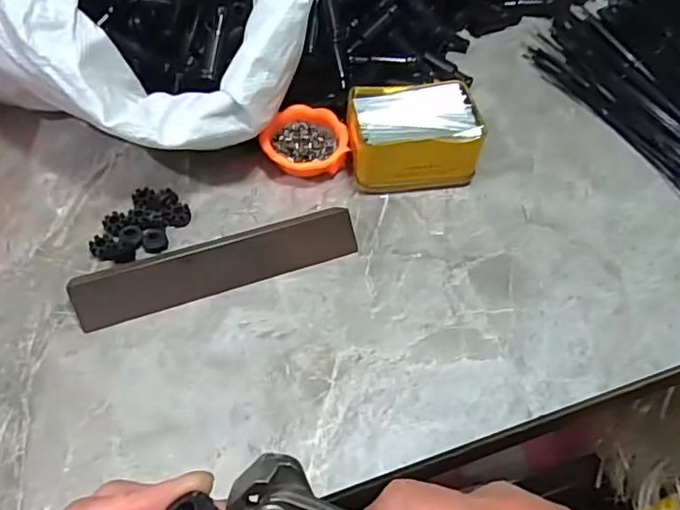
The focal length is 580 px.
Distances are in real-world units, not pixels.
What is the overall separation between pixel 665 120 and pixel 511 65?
0.171m

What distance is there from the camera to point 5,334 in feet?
1.357

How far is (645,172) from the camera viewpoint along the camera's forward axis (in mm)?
566

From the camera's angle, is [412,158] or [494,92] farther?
[494,92]

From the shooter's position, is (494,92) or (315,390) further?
(494,92)

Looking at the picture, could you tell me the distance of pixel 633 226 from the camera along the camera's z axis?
1.694 feet

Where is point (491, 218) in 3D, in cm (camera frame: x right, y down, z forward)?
(13.5, -3.3, 51.1)

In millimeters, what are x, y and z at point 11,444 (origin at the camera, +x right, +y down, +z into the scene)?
(-212, 122, 371)

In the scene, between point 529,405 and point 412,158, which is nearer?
point 529,405

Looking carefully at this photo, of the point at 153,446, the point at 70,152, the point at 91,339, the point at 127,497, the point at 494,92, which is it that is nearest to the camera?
the point at 127,497

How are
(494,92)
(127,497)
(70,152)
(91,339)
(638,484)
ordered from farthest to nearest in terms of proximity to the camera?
(638,484), (494,92), (70,152), (91,339), (127,497)

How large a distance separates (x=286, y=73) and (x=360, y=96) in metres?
0.078

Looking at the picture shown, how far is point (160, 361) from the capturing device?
410 mm

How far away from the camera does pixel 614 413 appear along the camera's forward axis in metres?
0.947

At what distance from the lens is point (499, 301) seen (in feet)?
1.501

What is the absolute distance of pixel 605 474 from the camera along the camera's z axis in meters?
1.023

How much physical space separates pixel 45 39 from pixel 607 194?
490 mm

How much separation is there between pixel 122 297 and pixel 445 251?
259 millimetres

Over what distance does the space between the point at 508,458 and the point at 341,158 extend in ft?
2.969

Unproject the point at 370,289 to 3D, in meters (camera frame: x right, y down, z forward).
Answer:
(0.024, 0.028, 0.457)

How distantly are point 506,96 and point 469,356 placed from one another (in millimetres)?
320

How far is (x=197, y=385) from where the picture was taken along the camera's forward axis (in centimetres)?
40.0

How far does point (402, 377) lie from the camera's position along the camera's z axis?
0.414 m
